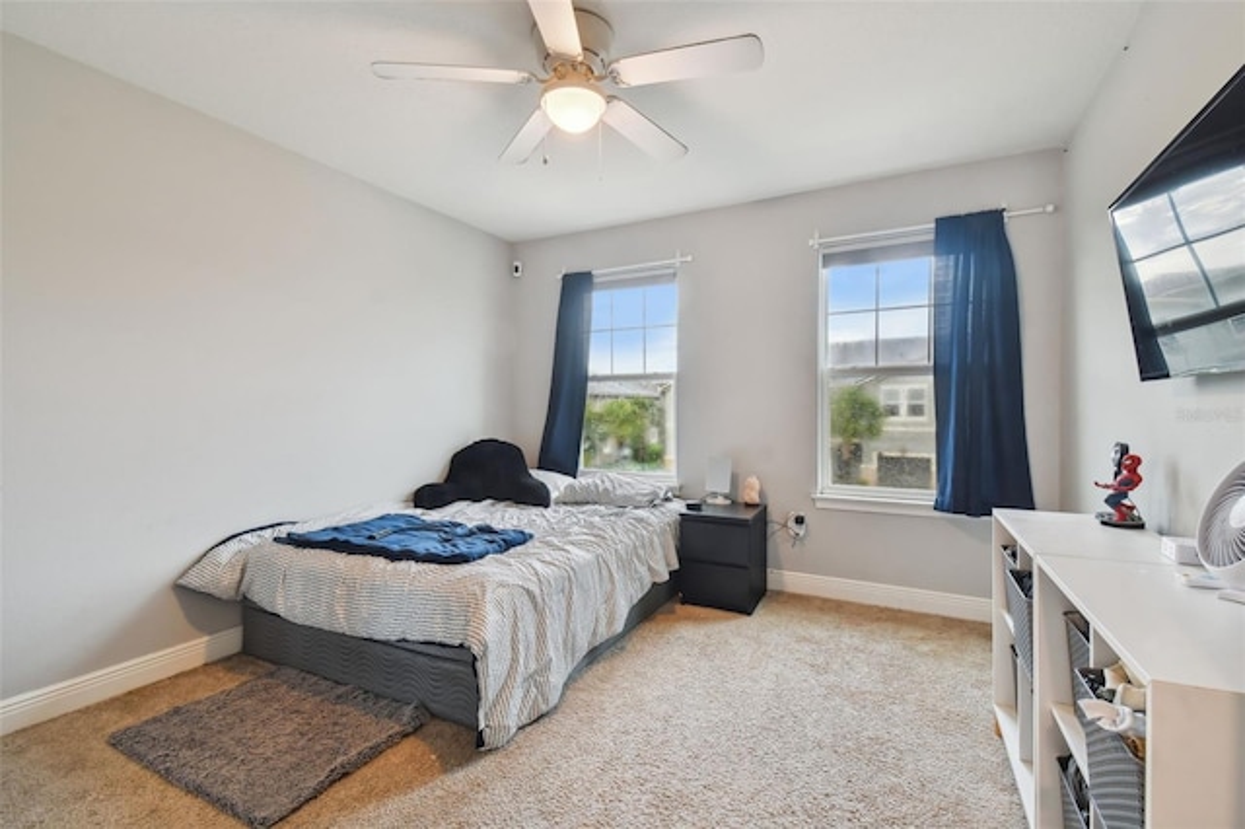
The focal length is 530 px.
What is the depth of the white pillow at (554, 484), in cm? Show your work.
Opposite edges: (532, 468), (555, 502)
Physical size ≈ 28.8 cm
Size in the image = √((555 - 532)² + (502 - 468)²) = 41 px
Distance = focal length · physical size / size in the image = 530 · 28.8 / 41 = 372.3 cm
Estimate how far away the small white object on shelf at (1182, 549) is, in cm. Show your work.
Opposite edges: (1160, 551), (1197, 551)
Physical size ≈ 8.7 cm
Size in the image = 1197 - 1160 = 37 px
Distance = focal length · physical size / size in the image = 530 · 8.7 / 37 = 124.6 cm
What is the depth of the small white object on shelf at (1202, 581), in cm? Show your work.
Opposite edges: (1179, 574), (1225, 587)
Physical size ≈ 10.1 cm
Size in the image = √((1225 - 1179)² + (587 - 574)²) = 48 px
Distance = focal length · physical size / size in the image = 530 · 10.1 / 48 = 111.5 cm
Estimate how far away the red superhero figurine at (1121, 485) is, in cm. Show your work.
Opposite edges: (1120, 442), (1120, 526)
Physical size ≈ 26.9 cm
Size in the image = 526 - 442 = 84 px
Distance = focal length · physical size / size in the image = 530 · 26.9 / 84 = 169.7 cm
